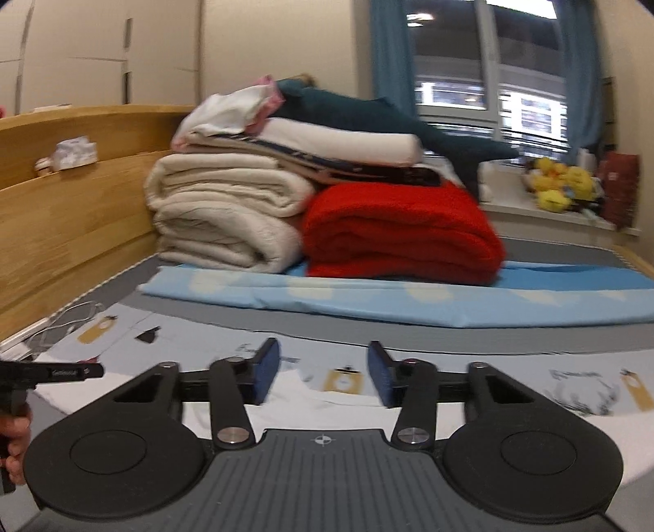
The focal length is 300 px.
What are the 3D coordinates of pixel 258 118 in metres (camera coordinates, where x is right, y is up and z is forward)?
(-0.210, 0.502, 0.871)

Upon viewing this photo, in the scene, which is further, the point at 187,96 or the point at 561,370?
the point at 187,96

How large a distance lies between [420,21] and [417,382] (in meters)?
2.287

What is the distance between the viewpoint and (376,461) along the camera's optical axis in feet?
0.163

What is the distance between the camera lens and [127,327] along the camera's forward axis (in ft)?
2.062

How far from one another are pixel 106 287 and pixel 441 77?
217.7 cm

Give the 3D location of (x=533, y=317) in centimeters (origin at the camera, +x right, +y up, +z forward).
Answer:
(48.1, -9.6, 57.9)

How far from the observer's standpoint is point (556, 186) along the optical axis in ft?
3.485

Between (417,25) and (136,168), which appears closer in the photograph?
(136,168)

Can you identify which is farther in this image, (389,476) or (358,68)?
(358,68)

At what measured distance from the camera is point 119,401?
64 mm

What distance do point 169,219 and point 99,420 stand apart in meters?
1.025

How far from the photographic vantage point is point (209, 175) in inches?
34.70

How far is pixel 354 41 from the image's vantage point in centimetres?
101.0

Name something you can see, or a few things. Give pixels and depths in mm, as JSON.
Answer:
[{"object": "shirt", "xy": [327, 403], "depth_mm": 441}]

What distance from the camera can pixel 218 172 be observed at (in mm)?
871

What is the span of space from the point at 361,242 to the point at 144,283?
0.661 metres

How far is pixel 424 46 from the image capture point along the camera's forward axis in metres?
1.532
